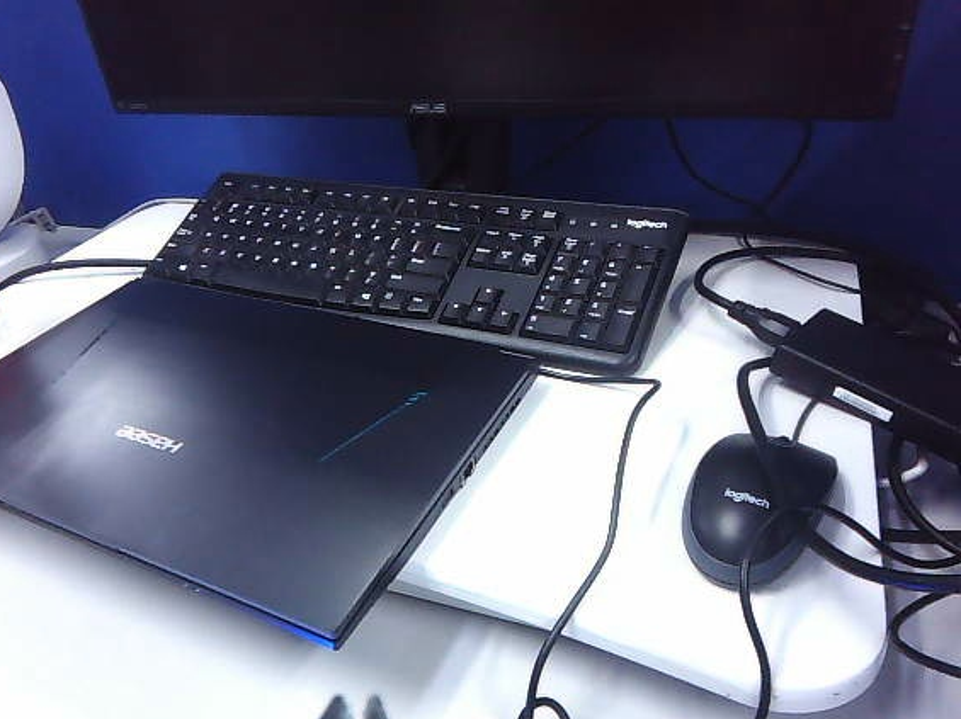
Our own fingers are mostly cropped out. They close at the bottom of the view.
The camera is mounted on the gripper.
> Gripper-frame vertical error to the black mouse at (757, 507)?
14.4 cm down
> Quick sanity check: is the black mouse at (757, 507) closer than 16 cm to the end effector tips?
No
